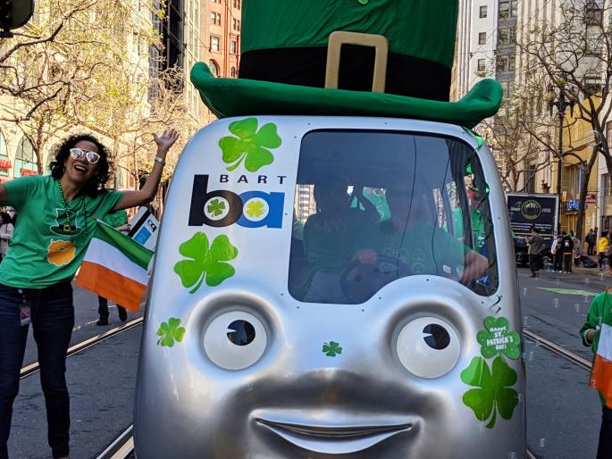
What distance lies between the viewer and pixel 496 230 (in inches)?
169

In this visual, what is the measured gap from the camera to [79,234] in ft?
17.5

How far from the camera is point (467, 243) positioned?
4.31 m

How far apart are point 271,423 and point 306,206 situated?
1037mm

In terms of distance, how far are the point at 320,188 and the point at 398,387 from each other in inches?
41.8

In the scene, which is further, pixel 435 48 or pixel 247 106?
pixel 435 48

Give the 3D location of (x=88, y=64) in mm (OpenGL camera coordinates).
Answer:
(-6534, 4943, -30237)

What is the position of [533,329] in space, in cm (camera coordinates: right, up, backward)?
(314, -137, -1364)

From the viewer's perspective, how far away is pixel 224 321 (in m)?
3.92

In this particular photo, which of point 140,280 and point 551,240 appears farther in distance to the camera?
point 551,240

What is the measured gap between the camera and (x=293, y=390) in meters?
3.76

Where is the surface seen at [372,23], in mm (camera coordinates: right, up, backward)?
(376, 1170, -5671)

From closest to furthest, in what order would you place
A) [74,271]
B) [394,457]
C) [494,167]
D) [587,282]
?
1. [394,457]
2. [494,167]
3. [74,271]
4. [587,282]

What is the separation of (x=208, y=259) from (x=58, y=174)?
66.2 inches

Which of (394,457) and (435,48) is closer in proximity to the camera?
(394,457)

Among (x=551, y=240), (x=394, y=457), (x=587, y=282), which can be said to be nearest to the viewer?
(x=394, y=457)

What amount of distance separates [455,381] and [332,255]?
2.59 ft

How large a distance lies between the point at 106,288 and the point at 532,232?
37.0 meters

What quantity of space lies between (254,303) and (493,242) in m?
1.09

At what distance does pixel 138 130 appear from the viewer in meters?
42.8

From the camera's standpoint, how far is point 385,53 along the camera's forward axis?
5.56m

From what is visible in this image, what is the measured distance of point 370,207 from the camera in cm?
438

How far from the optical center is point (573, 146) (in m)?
63.8
